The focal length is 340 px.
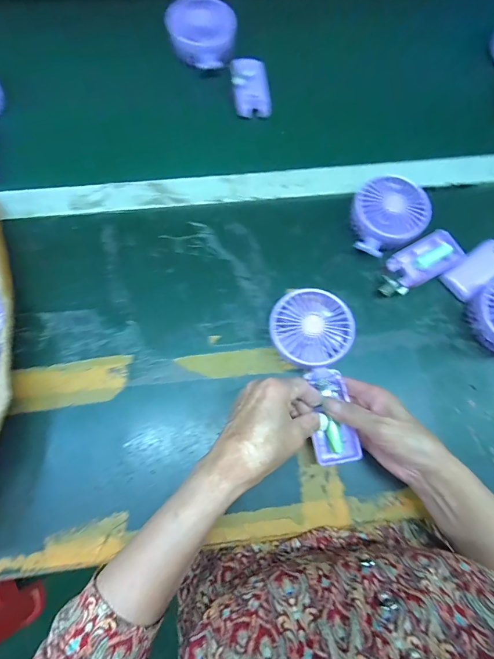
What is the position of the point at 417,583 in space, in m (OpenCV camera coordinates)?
(0.123, 0.184, 0.236)

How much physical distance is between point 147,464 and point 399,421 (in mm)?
259

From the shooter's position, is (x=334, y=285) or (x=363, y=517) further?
(x=334, y=285)

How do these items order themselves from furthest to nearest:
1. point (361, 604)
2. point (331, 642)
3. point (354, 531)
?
1. point (354, 531)
2. point (361, 604)
3. point (331, 642)

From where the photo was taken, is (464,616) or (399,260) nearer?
(464,616)

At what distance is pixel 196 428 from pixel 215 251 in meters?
0.22

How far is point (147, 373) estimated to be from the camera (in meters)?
0.39

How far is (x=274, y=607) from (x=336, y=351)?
0.22m

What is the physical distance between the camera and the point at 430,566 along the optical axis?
0.25 m

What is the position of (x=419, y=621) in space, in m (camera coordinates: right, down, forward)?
(0.111, 0.188, 0.209)

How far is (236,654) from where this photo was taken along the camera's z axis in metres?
0.20

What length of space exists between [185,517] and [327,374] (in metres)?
0.19

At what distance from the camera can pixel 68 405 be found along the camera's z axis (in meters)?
0.38

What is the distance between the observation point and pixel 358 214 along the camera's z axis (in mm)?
409

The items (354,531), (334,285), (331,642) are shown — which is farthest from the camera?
(334,285)

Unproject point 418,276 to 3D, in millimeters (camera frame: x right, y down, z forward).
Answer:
(213, -66, 417)

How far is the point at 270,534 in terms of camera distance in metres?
0.34

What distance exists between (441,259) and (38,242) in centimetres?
50.9

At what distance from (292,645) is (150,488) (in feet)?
0.66

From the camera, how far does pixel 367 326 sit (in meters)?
0.41

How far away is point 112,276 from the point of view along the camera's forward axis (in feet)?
1.38

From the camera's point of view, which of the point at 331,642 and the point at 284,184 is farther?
the point at 284,184

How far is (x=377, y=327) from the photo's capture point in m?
0.41
